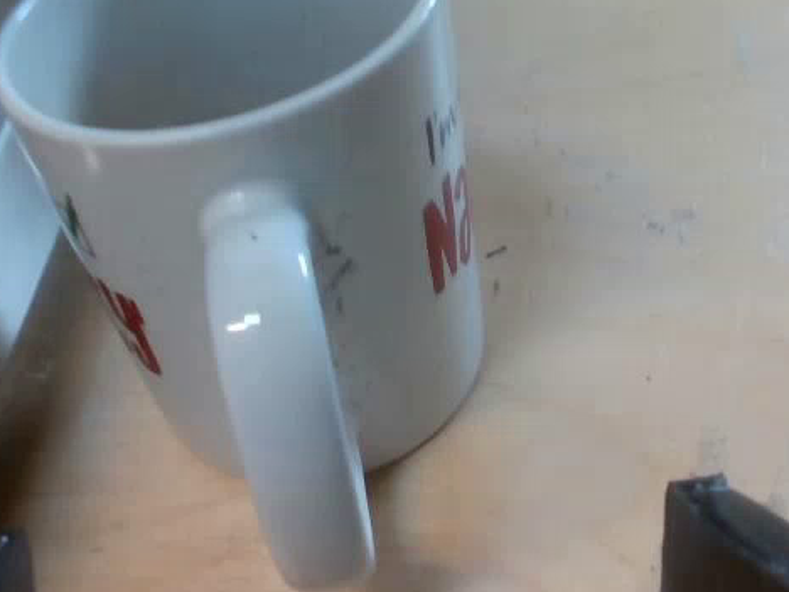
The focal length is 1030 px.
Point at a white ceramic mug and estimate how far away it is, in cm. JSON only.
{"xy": [230, 98], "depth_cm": 23.0}
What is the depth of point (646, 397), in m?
0.23
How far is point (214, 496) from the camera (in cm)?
23.0
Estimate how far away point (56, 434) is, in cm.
25.1
